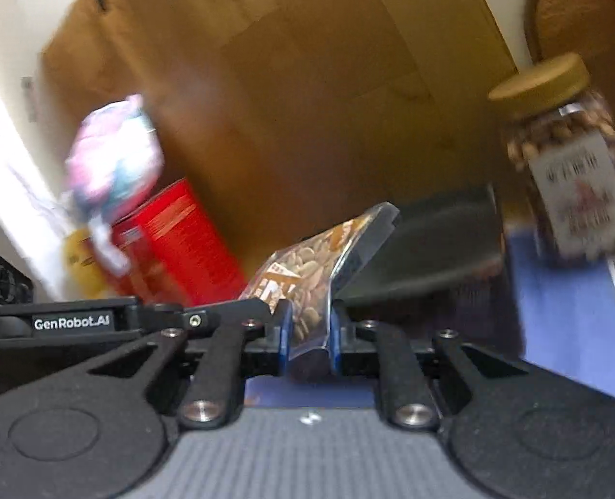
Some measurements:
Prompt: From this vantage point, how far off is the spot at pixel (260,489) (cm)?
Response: about 4.0 centimeters

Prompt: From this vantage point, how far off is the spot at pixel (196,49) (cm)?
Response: about 35.5 centimeters

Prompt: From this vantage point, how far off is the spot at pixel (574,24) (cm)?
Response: about 19.4 centimeters

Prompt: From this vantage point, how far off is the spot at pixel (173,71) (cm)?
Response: about 38.6 centimeters

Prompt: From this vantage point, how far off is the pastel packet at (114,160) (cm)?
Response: about 37.3 centimeters

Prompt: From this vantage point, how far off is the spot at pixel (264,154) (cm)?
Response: about 41.9 centimeters

